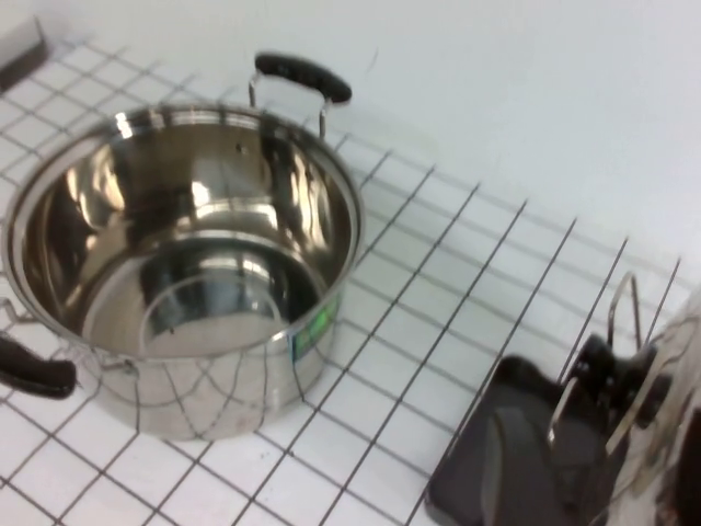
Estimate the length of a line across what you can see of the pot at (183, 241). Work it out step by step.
Physical size ≈ 24.1 cm
Opposite edges: (181, 105), (181, 438)
Size in pixels = 438 - 105 = 333 px
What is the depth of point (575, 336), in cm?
55.9
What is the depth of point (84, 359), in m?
0.388
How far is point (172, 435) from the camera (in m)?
0.460
